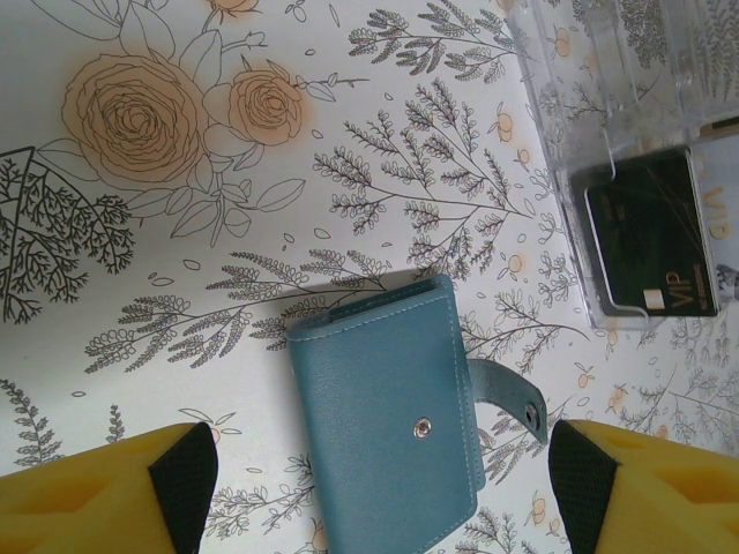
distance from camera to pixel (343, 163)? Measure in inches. 6.8 in.
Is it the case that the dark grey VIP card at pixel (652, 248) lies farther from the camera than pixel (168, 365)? Yes.
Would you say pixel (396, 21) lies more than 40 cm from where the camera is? No.
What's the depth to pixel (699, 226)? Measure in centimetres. 21.3 cm.
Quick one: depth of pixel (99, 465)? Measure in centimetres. 7.1 cm.
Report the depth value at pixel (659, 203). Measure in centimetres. 22.0 cm.
